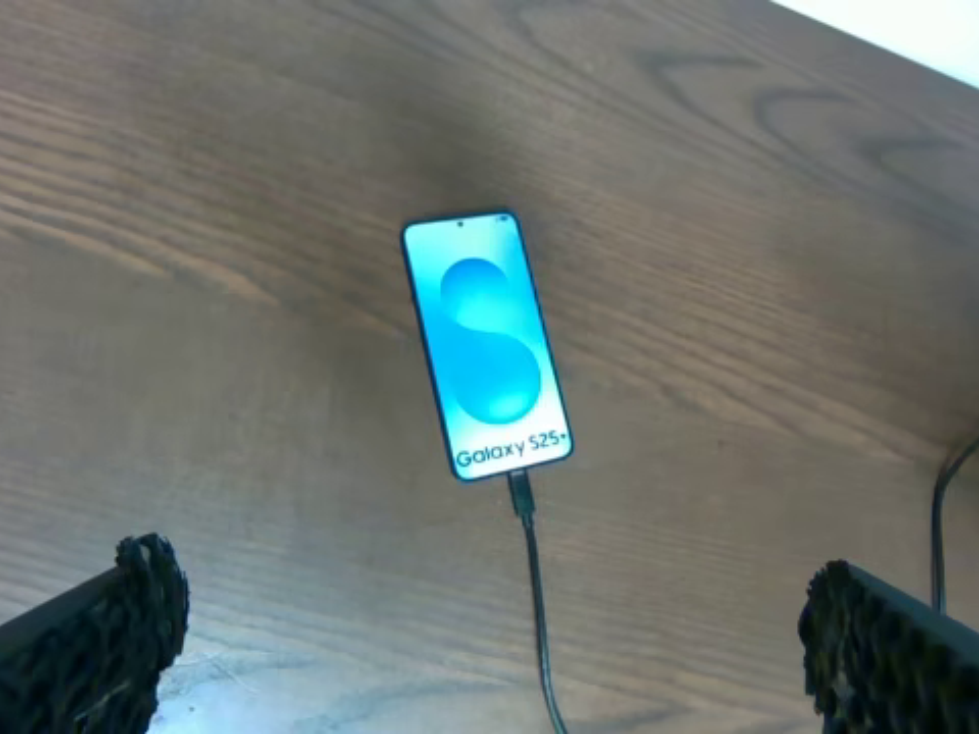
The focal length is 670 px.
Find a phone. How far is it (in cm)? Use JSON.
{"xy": [500, 406], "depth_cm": 38.9}
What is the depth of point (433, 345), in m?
0.387
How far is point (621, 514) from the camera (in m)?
0.407
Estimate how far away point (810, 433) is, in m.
0.458
